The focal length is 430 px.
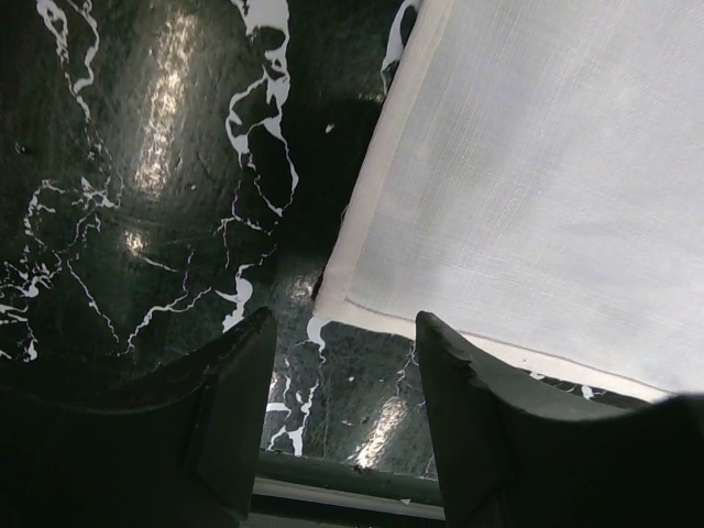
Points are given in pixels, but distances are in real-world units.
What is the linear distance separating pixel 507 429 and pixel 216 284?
0.401ft

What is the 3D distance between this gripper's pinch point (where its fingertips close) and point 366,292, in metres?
0.024

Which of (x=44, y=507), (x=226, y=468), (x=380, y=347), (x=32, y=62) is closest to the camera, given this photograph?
(x=44, y=507)

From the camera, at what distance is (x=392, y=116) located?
0.142 meters

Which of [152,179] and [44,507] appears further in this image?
[152,179]

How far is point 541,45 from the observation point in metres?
0.138

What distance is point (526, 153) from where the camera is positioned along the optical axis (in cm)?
15.3

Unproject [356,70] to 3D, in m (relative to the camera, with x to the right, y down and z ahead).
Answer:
(0.001, -0.062, 0.134)

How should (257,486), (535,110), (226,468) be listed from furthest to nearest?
(257,486), (535,110), (226,468)

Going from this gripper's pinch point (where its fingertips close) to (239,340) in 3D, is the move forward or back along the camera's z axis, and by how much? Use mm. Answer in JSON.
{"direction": "back", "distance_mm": 37}

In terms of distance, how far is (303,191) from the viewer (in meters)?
0.149

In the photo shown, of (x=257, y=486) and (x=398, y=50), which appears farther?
(x=257, y=486)

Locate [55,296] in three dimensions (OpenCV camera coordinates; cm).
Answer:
(-10.8, 1.0, 15.4)

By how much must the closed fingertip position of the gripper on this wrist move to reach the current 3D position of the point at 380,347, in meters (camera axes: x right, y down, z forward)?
(0.013, 0.014, 0.033)

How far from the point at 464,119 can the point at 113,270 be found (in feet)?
0.440

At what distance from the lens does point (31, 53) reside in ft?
0.397

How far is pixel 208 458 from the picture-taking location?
0.267 feet

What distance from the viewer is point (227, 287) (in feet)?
0.530

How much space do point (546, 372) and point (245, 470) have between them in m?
0.151

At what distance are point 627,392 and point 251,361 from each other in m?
0.199

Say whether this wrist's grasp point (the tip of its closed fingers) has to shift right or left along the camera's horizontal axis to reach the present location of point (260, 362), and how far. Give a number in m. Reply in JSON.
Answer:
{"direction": "left", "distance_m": 0.025}

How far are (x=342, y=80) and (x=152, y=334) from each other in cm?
11.8

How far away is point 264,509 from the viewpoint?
0.716 ft

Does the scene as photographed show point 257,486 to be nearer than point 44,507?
No

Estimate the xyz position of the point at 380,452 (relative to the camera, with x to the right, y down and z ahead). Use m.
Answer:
(0.013, 0.091, 0.212)

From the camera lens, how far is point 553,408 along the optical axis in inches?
2.77
